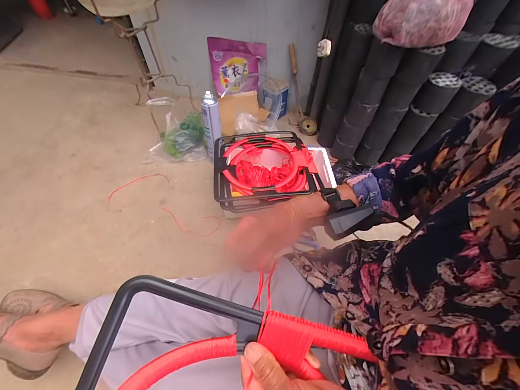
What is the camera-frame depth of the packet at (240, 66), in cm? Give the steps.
Edge pixels: (208, 55), (266, 55)
True span parallel to the image plane ~ 29.2 cm
Apparent span = 266 - 208 = 58 px
Focal length ~ 220 px
Depth = focal length * true span / apparent span = 220 * 29.2 / 58 = 110.8 cm
